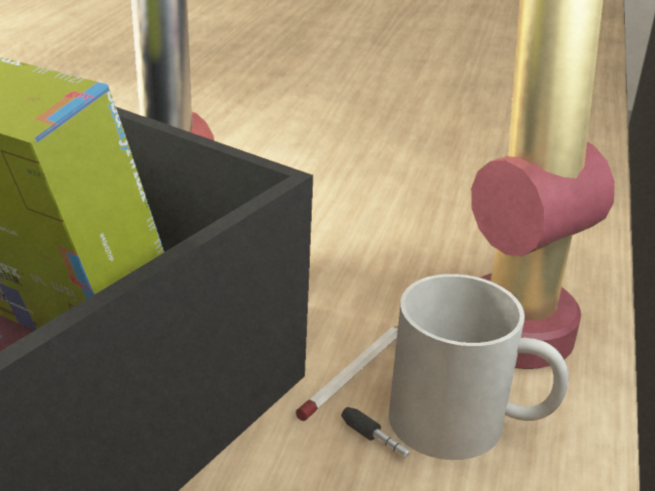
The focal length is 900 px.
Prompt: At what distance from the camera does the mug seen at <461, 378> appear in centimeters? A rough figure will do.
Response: 58cm

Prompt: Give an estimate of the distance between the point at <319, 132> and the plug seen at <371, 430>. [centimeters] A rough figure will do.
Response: 52cm

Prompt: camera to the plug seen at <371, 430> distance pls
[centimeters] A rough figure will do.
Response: 62cm

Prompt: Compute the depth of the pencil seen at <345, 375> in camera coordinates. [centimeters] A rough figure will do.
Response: 67cm

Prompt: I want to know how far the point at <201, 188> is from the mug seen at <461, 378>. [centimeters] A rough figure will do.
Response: 23cm

